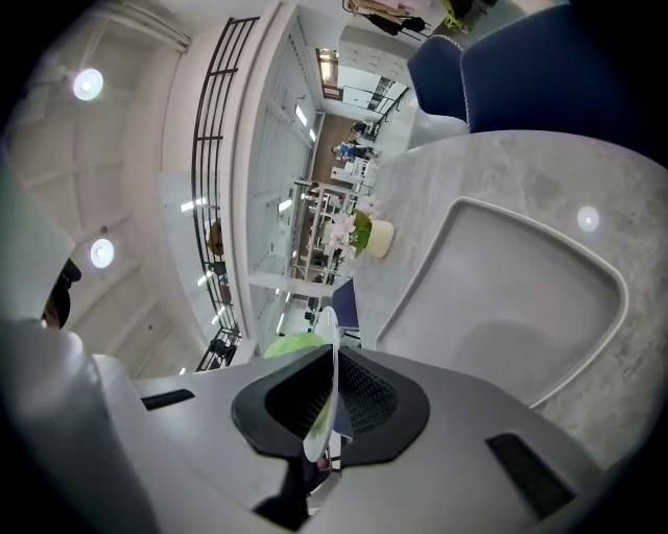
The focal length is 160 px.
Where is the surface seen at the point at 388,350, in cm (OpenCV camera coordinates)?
(13.0, 19.7, 34.6)

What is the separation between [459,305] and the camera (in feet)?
0.631

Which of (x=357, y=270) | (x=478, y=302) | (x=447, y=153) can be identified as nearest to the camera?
(x=478, y=302)

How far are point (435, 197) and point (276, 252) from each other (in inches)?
112.24

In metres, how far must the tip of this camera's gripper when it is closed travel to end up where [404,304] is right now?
0.266

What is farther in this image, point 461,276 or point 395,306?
point 395,306

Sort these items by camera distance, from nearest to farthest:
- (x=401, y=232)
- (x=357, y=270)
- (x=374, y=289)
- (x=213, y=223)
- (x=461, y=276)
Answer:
1. (x=461, y=276)
2. (x=401, y=232)
3. (x=374, y=289)
4. (x=357, y=270)
5. (x=213, y=223)

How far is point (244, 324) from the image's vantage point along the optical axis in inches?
153.85

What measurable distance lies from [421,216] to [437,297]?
21.1 cm

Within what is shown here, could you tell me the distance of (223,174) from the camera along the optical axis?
196.3 cm

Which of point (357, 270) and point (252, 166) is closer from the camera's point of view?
point (357, 270)

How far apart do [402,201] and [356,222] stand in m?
0.165

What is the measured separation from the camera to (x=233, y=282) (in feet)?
9.996

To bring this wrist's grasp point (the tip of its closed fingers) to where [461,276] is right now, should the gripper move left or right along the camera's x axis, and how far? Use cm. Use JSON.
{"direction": "right", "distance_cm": 19.5}

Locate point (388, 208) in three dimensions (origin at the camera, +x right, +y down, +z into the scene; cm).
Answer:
(20.6, -23.7, 56.5)

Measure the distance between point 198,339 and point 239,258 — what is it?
16.057 ft

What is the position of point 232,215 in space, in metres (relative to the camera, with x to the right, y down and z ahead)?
(-1.796, -0.952, 2.391)

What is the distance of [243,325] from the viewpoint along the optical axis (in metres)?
3.875

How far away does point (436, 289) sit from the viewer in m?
0.245

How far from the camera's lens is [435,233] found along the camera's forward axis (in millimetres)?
286

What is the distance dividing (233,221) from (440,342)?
3.147m

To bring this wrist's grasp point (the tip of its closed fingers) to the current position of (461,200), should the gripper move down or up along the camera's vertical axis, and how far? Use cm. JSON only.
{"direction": "up", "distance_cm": 15.9}

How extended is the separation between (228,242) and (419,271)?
3.167 meters

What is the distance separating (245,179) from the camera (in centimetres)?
210.9

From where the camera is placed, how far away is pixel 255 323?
13.050ft

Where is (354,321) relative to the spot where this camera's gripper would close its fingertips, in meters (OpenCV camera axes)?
(0.100, 0.198, 0.627)

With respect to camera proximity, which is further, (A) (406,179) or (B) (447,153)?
(A) (406,179)
